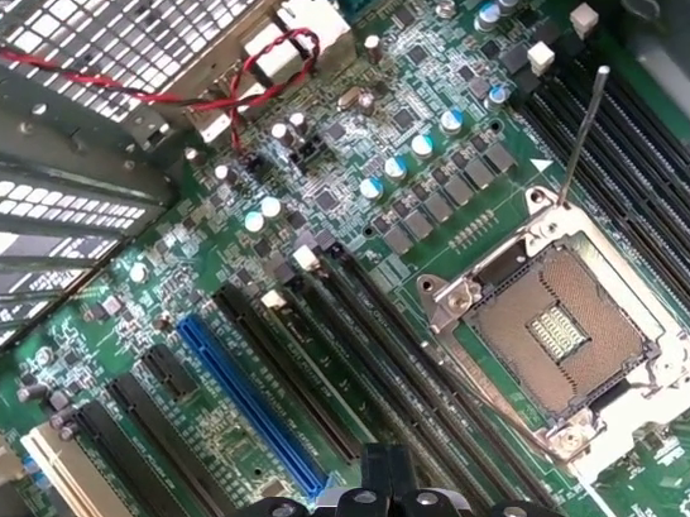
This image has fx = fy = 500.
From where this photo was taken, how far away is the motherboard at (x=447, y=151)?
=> around 20.5 cm
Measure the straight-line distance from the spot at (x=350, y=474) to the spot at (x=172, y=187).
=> around 14.5 cm
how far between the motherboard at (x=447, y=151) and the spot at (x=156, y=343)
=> around 15.0 cm
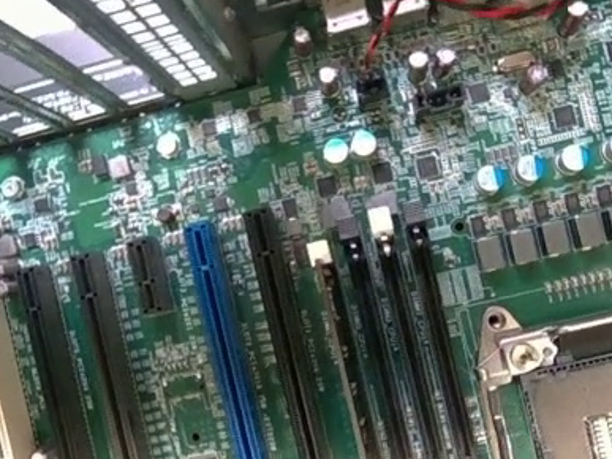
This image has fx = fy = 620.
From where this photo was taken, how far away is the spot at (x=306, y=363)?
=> around 20.4 cm
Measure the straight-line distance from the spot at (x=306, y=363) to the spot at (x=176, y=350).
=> around 4.6 cm
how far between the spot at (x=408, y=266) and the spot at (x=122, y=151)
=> around 10.7 cm
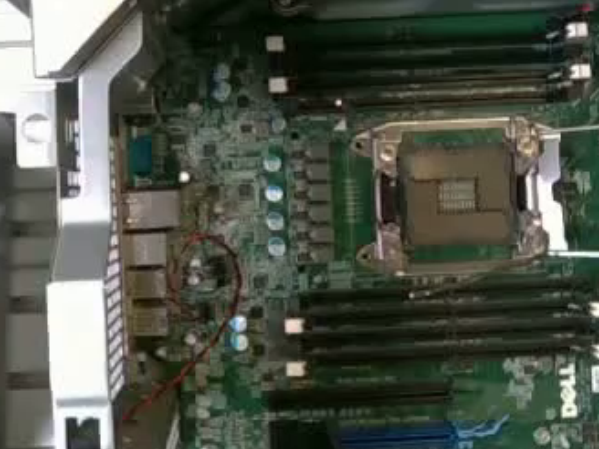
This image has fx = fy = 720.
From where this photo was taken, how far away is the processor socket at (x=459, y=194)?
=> around 37.0 cm
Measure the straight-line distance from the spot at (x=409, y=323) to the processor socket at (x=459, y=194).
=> around 6.9 cm
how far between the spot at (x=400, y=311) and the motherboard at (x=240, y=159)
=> around 11.0 cm
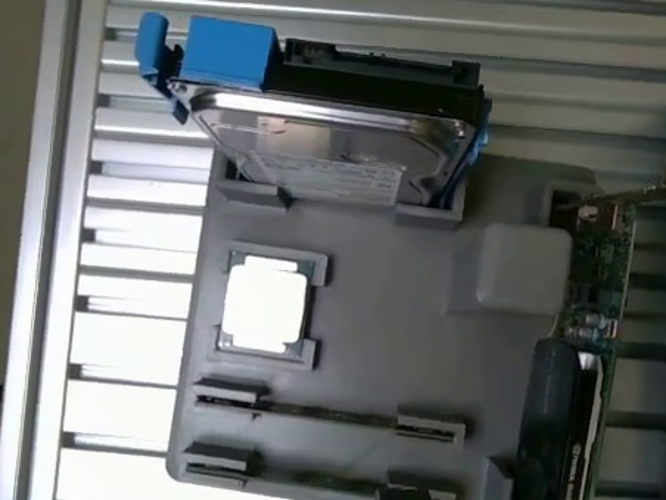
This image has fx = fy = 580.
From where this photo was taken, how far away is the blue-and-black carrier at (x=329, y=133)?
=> around 19.9 cm
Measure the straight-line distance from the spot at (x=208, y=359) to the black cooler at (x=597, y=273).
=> around 20.8 cm
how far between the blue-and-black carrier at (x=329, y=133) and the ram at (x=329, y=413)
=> around 17.2 cm
